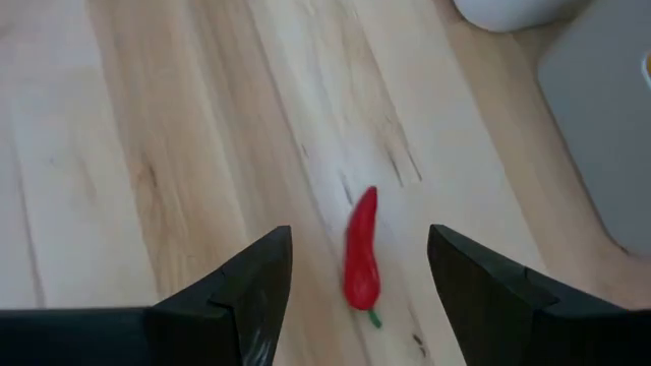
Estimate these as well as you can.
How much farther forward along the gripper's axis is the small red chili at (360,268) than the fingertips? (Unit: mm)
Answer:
Approx. 27 millimetres.
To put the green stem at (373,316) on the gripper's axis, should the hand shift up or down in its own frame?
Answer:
Down.
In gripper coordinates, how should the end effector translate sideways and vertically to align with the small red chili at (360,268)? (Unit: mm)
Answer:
Right 3 millimetres / down 30 millimetres.
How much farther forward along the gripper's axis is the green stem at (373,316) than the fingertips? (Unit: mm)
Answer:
Approx. 23 millimetres.
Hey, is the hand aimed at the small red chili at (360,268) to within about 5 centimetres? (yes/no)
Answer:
Yes.
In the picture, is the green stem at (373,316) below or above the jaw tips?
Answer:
Below.
